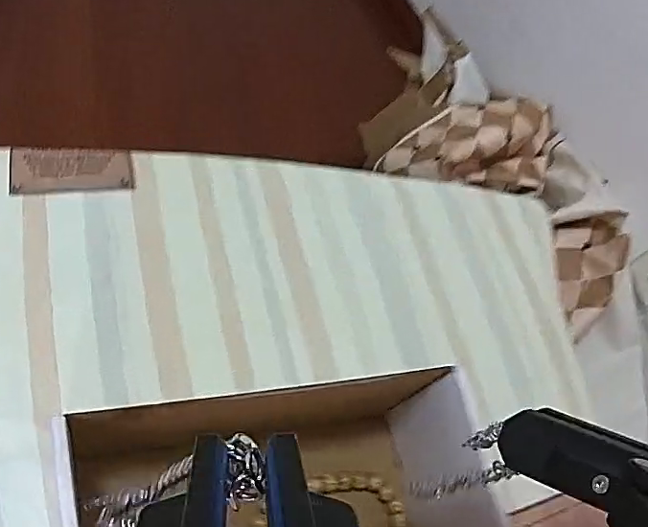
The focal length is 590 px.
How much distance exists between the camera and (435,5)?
1244 millimetres

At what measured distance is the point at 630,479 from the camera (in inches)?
5.10

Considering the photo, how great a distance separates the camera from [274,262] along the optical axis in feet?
1.116

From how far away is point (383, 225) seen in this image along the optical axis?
388mm

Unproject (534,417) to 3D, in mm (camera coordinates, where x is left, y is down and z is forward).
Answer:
(-64, 45, 164)

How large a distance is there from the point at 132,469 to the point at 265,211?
0.574ft

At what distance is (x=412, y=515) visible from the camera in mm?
288

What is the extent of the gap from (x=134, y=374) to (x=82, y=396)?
29 mm

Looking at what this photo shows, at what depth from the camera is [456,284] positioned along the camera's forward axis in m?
0.387

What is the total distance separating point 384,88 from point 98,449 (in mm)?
1124

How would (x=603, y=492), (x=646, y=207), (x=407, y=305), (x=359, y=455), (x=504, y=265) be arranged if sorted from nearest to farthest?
(x=603, y=492)
(x=359, y=455)
(x=407, y=305)
(x=504, y=265)
(x=646, y=207)

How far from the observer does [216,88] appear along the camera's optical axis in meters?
1.041

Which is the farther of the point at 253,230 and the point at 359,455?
the point at 253,230

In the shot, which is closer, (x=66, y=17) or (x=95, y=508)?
(x=95, y=508)

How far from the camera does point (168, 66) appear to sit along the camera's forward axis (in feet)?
3.377

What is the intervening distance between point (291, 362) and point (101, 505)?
0.126 metres

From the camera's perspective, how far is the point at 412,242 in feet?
1.279

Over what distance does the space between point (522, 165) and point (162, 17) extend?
76.8 centimetres

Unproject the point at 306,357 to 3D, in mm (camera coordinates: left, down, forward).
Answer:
(9, 51, 317)

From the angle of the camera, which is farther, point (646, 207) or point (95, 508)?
point (646, 207)

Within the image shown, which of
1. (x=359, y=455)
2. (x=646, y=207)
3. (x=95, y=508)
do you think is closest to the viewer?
(x=95, y=508)

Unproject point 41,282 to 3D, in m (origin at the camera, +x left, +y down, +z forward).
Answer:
(0.145, 0.009, 0.279)
